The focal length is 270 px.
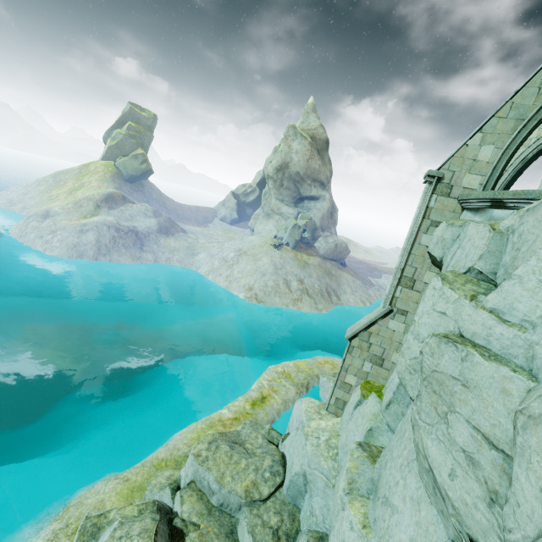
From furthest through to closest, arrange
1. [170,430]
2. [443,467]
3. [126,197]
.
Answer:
[126,197]
[170,430]
[443,467]

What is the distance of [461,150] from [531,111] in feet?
6.01

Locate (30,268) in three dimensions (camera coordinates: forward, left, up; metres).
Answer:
(32.56, 28.85, 0.36)

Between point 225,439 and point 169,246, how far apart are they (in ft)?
128

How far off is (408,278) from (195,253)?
39022 mm

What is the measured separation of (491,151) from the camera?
27.1 ft

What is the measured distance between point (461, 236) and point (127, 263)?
1584 inches

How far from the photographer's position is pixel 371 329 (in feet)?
34.4

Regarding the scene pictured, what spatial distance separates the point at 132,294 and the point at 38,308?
30.8ft

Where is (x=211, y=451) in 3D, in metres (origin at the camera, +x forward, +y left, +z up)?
(9.53, 2.10, -6.36)

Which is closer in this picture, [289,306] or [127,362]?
[127,362]

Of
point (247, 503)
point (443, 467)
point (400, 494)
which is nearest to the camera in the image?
point (443, 467)

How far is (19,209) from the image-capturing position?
165 feet

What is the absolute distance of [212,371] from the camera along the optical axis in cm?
2211

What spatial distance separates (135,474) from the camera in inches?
487

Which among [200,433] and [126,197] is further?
[126,197]

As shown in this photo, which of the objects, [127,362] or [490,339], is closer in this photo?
[490,339]

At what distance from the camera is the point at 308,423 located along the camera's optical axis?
10.2 metres

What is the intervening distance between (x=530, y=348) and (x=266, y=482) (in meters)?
9.10

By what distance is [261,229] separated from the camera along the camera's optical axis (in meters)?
48.7

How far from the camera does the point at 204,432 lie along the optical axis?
49.9ft

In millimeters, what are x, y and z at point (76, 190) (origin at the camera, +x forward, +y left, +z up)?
(51812, 37159, 15301)

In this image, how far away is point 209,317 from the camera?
33.9 m
